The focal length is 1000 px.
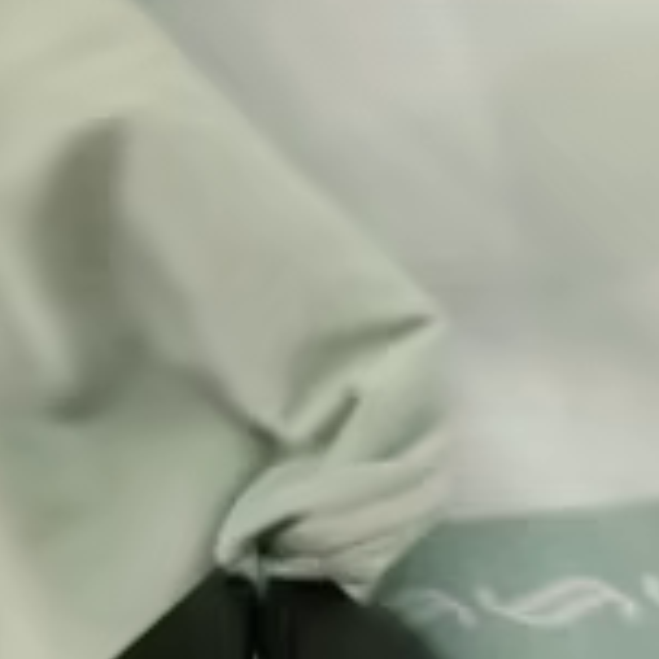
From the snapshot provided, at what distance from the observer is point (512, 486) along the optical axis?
200 millimetres

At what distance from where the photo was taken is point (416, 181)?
195mm

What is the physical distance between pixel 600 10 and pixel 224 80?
76 mm

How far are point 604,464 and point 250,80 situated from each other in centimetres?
10.4

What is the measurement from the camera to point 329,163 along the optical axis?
0.665 feet

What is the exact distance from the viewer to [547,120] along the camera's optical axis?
0.593ft

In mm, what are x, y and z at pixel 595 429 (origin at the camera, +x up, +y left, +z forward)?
(-19, -49, 189)

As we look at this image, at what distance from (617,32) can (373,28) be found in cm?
4.5

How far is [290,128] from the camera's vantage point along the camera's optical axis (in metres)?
0.205

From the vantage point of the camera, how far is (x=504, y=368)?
0.641ft

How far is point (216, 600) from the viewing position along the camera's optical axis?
162 millimetres

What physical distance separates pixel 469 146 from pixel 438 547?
0.083 meters

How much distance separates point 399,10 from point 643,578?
11.5 cm

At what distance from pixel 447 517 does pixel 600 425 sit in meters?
0.038

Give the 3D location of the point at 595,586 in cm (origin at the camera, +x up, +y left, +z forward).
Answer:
(-5.0, -5.1, 19.6)

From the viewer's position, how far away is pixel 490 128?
7.32 inches

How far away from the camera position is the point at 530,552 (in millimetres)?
201

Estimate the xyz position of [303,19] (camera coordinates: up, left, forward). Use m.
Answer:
(0.061, 0.005, 0.199)
